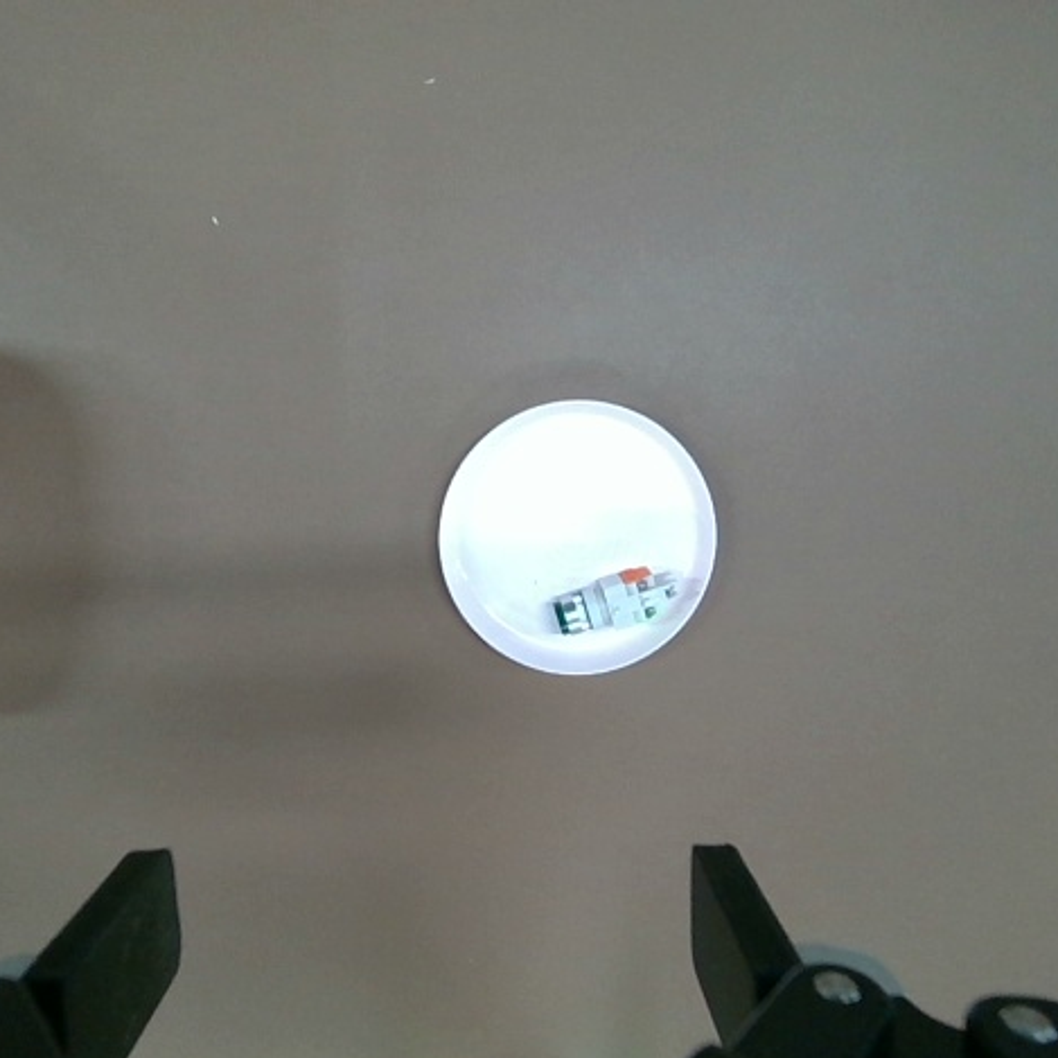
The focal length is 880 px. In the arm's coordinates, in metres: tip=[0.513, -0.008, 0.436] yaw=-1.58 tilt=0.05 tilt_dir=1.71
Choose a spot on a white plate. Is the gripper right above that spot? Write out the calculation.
White plate: pixel (574, 495)
Where the gripper would land: (500, 554)
Error right in the image: about 0.051 m
Error up in the image: about 0.039 m
Image right, in the arm's axes = (cos(yaw), sin(yaw)) = (cos(-1.58), sin(-1.58)) = (-0.009, -1.000)
Image up, in the arm's axes = (-sin(yaw), cos(yaw)) = (1.000, -0.009)
Move = error right * image right + error up * image up = 0.051 * (-0.009, -1.000) + 0.039 * (1.000, -0.009) = (0.039, -0.051) m
Goal = tip + move = (0.513, -0.008) + (0.039, -0.051) = (0.552, -0.059) m
Distance to move = sqrt(0.039^2 + (-0.051)^2) = 0.064 m
Lined up (within 0.02 m)? 0.064 >= 0.02, so no
